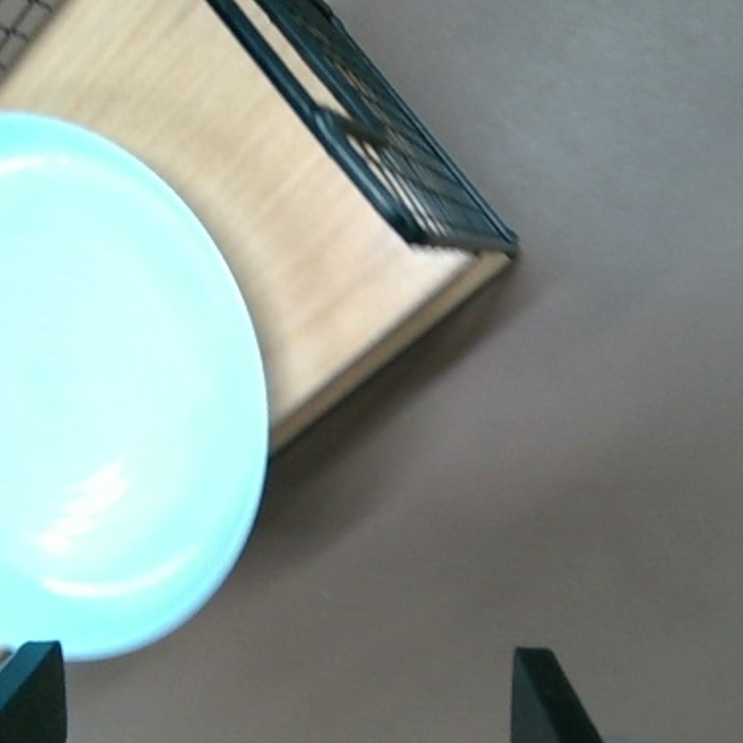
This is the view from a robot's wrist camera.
Measured at the fingertips, my distance to the plate seen at [36, 385] is 19.0 centimetres.
